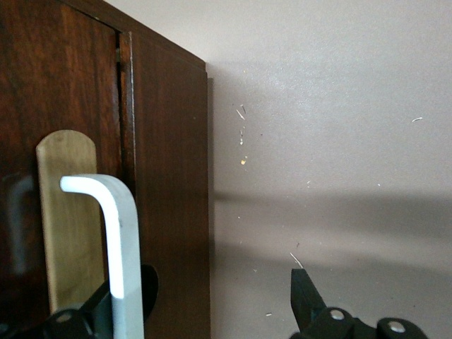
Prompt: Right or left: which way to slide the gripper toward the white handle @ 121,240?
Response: left

